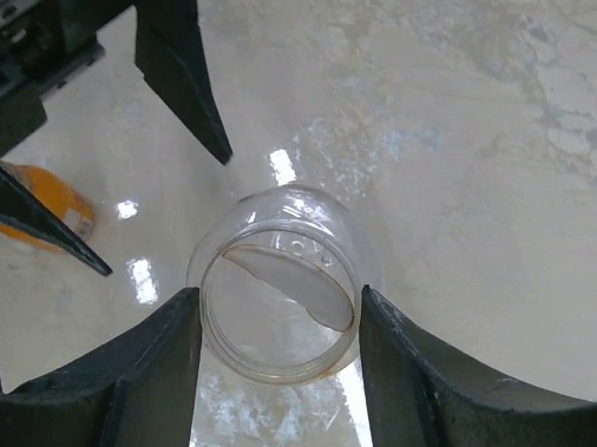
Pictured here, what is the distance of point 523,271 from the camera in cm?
43.5

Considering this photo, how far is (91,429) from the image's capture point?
0.192 feet

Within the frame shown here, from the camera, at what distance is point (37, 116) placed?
0.742ft

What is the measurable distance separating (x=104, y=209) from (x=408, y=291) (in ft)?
0.985

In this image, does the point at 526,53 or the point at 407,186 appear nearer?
the point at 407,186

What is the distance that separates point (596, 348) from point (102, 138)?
509mm

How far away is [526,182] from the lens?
0.456 m

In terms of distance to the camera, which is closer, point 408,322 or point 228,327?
point 408,322

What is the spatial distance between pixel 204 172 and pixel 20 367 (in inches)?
9.72

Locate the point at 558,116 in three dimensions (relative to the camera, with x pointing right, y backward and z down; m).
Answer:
(0.261, -0.474, -0.107)

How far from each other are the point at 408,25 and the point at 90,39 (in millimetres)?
362

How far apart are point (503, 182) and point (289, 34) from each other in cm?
26.3

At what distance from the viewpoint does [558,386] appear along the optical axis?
410mm

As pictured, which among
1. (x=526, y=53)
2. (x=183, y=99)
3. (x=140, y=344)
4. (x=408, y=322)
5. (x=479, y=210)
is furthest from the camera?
(x=526, y=53)

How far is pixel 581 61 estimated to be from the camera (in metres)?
0.489

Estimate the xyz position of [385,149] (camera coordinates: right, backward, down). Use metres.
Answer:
(0.085, -0.463, -0.073)

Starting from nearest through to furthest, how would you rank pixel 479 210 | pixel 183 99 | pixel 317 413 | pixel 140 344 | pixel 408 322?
pixel 140 344, pixel 408 322, pixel 183 99, pixel 317 413, pixel 479 210

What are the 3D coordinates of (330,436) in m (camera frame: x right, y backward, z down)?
(0.028, -0.397, 0.186)

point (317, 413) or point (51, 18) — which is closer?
point (51, 18)

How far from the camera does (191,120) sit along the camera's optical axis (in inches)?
10.33

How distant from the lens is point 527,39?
1.623 feet

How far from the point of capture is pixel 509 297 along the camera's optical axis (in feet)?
1.405

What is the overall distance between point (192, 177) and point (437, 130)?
24.6 centimetres
